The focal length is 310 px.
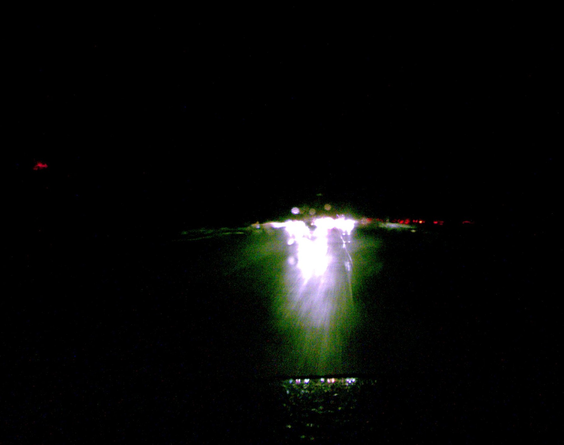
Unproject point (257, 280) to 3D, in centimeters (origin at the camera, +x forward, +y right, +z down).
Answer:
(914, -68, 166)

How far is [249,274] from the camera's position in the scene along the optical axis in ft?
34.1

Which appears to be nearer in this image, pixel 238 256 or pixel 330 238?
pixel 238 256

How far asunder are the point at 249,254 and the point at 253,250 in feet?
7.85

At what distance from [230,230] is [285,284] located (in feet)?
141

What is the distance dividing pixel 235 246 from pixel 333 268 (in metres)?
13.0

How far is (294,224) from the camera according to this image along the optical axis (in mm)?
69497

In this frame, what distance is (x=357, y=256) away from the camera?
42.5 ft

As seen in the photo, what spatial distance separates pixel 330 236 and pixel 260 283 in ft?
67.1

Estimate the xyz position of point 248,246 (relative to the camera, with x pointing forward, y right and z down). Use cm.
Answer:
(2157, -221, 160)

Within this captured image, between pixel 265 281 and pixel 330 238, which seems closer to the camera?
pixel 265 281

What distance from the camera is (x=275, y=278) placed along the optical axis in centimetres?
932

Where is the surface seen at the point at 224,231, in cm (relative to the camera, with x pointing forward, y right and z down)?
(4735, -813, 133)

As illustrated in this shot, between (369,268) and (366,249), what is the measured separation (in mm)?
6245

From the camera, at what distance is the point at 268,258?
14.4 m

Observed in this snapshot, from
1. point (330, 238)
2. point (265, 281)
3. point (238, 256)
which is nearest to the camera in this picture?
point (265, 281)

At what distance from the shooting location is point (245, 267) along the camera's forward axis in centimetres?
1202

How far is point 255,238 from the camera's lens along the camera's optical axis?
97.7ft

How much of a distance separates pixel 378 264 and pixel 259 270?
418 cm

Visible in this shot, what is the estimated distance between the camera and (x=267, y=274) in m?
10.00

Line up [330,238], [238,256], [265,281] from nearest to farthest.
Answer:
[265,281]
[238,256]
[330,238]

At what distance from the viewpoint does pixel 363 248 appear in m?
16.2
